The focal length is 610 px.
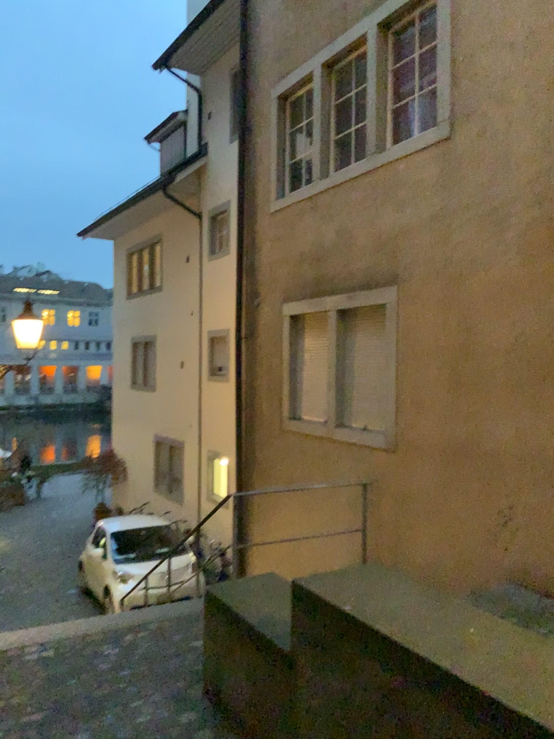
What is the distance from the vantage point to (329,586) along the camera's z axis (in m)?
2.74

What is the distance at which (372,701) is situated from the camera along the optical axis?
2350mm

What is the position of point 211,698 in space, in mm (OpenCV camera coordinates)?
(-379, 1962, 3568)

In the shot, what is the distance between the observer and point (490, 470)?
4.72 m

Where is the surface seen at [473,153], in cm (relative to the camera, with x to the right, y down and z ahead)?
(157, -166, 488)

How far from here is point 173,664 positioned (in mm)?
4020

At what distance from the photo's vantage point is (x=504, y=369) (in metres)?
4.60

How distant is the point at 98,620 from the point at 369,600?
120 inches

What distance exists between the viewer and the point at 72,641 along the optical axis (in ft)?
14.4

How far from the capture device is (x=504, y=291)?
4609mm

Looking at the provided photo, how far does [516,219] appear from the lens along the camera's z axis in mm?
4520

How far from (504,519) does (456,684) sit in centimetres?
281

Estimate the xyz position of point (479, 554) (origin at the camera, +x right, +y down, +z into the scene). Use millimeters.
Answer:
(1594, 1512, 4809)

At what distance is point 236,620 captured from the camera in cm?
340

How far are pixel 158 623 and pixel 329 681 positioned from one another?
97.0 inches
